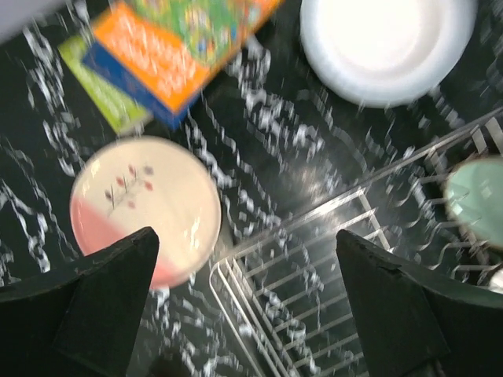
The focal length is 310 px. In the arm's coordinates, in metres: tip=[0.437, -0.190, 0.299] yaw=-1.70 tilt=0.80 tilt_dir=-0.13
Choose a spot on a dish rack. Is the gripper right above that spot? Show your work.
Dish rack: at (278, 290)
Spot straight below the gripper: (249, 191)
Offset right in the picture: about 0.044 m
Offset up in the picture: about -0.144 m
Picture right, in the arm's axes = (cos(yaw), sin(yaw)) = (cos(-1.70), sin(-1.70)) = (-0.129, -0.992)
Picture up, in the arm's axes = (-sin(yaw), cos(yaw)) = (0.992, -0.129)
Move = offset right * picture right + offset up * picture up = 0.044 * (-0.129, -0.992) + (-0.144) * (0.992, -0.129) = (-0.149, -0.025) m
New position = tip + move = (0.437, -0.190) + (-0.149, -0.025) = (0.288, -0.215) m
Length of the move = sqrt((-0.149)^2 + (-0.025)^2) = 0.151 m
Lined up (within 0.02 m)? 0.151 >= 0.02, so no
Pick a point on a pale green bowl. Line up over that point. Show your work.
Pale green bowl: at (474, 186)
Spot straight below the gripper: (249, 191)
Offset right in the picture: about 0.264 m
Offset up in the picture: about 0.015 m
Picture right, in the arm's axes = (cos(yaw), sin(yaw)) = (cos(-1.70), sin(-1.70)) = (-0.129, -0.992)
Picture up, in the arm's axes = (-sin(yaw), cos(yaw)) = (0.992, -0.129)
Move = offset right * picture right + offset up * picture up = 0.264 * (-0.129, -0.992) + 0.015 * (0.992, -0.129) = (-0.019, -0.264) m
New position = tip + move = (0.437, -0.190) + (-0.019, -0.264) = (0.418, -0.454) m
Length of the move = sqrt((-0.019)^2 + (-0.264)^2) = 0.265 m
Lined up already (within 0.02 m)? 0.265 >= 0.02, so no
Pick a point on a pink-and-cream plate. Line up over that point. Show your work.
Pink-and-cream plate: at (140, 182)
Spot straight below the gripper: (249, 191)
Offset right in the picture: about -0.152 m
Offset up in the picture: about 0.012 m
Picture right, in the arm's axes = (cos(yaw), sin(yaw)) = (cos(-1.70), sin(-1.70)) = (-0.129, -0.992)
Picture up, in the arm's axes = (-sin(yaw), cos(yaw)) = (0.992, -0.129)
Move = offset right * picture right + offset up * picture up = -0.152 * (-0.129, -0.992) + 0.012 * (0.992, -0.129) = (0.032, 0.149) m
New position = tip + move = (0.437, -0.190) + (0.032, 0.149) = (0.469, -0.041) m
Length of the move = sqrt(0.032^2 + 0.149^2) = 0.152 m
Lined up already (within 0.02 m)? 0.152 >= 0.02, so no
